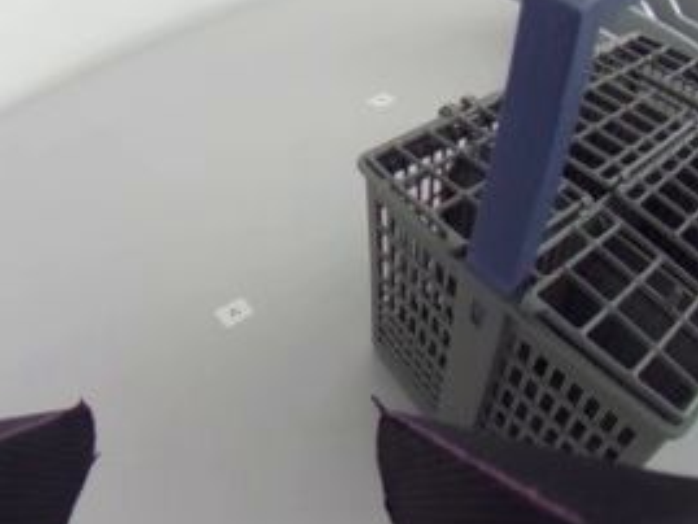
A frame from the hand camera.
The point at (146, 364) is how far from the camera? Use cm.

30.0 cm

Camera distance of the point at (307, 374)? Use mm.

295 mm

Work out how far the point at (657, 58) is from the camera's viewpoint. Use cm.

27.6 cm

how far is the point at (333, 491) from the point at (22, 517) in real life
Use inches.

7.7 in

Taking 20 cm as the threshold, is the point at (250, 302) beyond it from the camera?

Yes

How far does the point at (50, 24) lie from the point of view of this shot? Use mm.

504 mm

